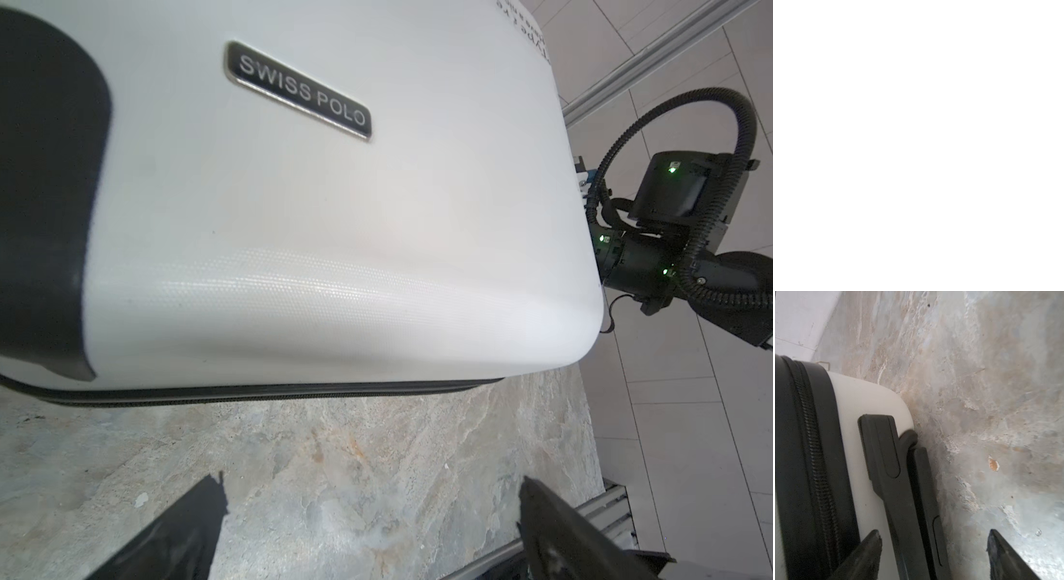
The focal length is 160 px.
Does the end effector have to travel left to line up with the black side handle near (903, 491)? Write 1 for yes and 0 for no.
1
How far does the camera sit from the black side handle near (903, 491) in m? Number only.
0.111
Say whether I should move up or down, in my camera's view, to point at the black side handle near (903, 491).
up
